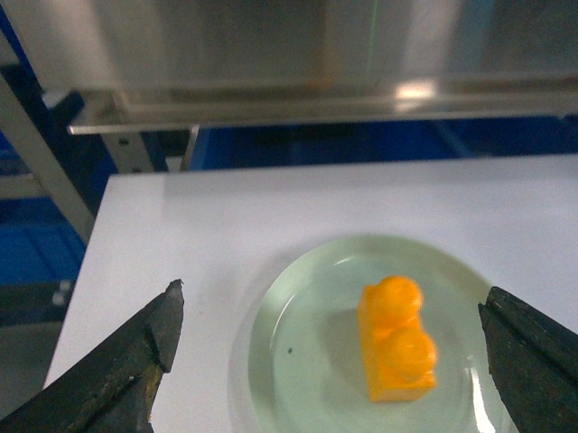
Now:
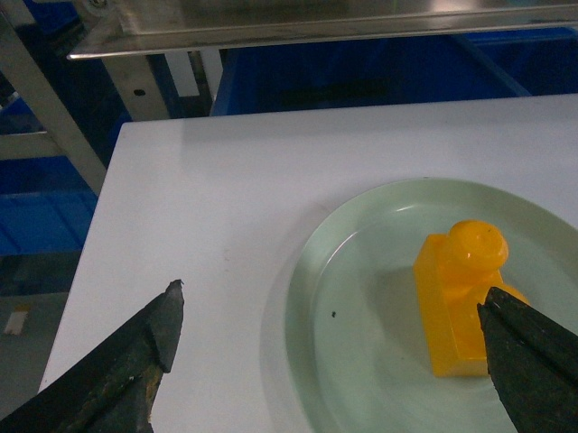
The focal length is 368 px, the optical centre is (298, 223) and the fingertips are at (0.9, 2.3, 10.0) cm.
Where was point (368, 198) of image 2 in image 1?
[322, 250]
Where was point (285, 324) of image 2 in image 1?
[250, 359]
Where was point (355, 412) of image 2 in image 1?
out of view
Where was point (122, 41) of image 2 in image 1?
[116, 114]
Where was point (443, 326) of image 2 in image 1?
[375, 360]
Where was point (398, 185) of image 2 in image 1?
[348, 240]
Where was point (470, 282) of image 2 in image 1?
[395, 324]
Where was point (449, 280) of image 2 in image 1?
[379, 323]
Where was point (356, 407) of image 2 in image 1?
[305, 429]
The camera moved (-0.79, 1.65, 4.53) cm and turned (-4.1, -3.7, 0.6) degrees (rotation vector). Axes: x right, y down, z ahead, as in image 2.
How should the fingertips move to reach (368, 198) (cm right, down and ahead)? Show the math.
In image 1: (322, 250)
Lens distortion: small
With the camera's turn undone = (322, 250) rotated by (4.1, 3.7, -0.6) degrees = (346, 223)
Disparity in y = 223 − 198 = 25 px
Pixels from centre = 223 − 223 = 0 px
Depth = (focal length × move down − pixels from centre × move ahead) / disparity = (368 × 1.65 − 0 × 4.53) / 25 = (607.2 − 0) / 25 = 607.2 / 25 = 24.3 cm
Right of the camera = (x − centre x) × depth / focal length = (368 − 298) × 24.3 / 368 = 4.6 cm
Down from the camera = (y − centre y) × depth / focal length = (198 − 223) × 24.3 / 368 = -1.7 cm
From the fingertips = (right, down, depth) − fingertips = (4.6, -1.7, 24.3) − (0.9, 2.3, 10.0) = (3.7, -4.0, 14.3) cm
Between the fingers? no
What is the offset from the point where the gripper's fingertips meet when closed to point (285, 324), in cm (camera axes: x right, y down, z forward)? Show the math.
In image 1: (250, 359)
Lens distortion: small
With the camera's turn undone = (250, 359) rotated by (4.1, 3.7, -0.6) degrees = (276, 329)
Disparity in x = 276 − 285 = -9 px, too small to triangulate
Depth ≈ 19.1 cm
Right of the camera = (x − centre x) × depth / focal length = (285 − 298) × 19.1 / 368 = -0.7 cm
Down from the camera = (y − centre y) × depth / focal length = (324 − 223) × 19.1 / 368 = 5.2 cm
From the fingertips = (right, down, depth) − fingertips = (-0.7, 5.2, 19.1) − (0.9, 2.3, 10.0) = (-1.6, 2.9, 9.1) cm
Between the fingers? no
